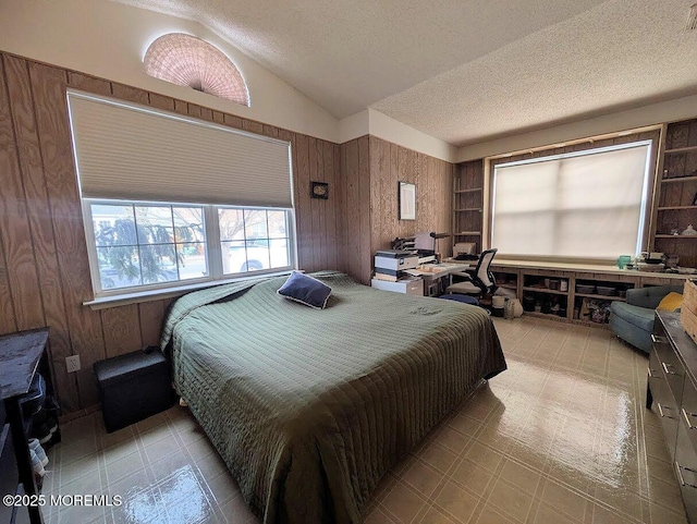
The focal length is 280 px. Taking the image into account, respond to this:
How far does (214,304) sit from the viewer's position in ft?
7.26

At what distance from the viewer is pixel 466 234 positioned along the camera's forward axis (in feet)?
15.2

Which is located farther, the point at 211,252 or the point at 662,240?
the point at 662,240

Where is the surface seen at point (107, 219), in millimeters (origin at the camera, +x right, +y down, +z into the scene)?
(-1784, -314, 2041)

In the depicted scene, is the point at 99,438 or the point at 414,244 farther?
the point at 414,244

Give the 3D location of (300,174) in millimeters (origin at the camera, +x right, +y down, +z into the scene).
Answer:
(-538, -968, 3066)

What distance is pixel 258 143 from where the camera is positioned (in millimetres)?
2730

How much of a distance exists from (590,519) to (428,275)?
2.13m

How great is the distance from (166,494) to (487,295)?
3.97 m

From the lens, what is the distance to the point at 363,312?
86.5 inches

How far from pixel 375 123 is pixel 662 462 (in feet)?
11.3

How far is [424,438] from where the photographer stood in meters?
1.68

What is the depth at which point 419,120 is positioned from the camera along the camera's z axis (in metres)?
3.49

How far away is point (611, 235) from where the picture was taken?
345 centimetres

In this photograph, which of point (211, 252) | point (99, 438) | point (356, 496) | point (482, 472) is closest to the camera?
point (356, 496)

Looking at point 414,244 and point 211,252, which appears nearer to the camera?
point 211,252

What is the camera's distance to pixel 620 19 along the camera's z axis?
1872 mm

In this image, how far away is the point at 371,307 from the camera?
2293 mm

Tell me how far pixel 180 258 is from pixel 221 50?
1.89 meters

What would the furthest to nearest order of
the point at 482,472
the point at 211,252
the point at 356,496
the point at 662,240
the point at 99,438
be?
1. the point at 662,240
2. the point at 211,252
3. the point at 99,438
4. the point at 482,472
5. the point at 356,496

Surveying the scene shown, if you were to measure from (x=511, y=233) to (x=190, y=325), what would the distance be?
4368 mm

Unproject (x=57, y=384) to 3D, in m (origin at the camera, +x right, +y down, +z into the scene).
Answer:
(-1.97, 0.82, 1.87)

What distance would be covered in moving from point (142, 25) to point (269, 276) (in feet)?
7.18
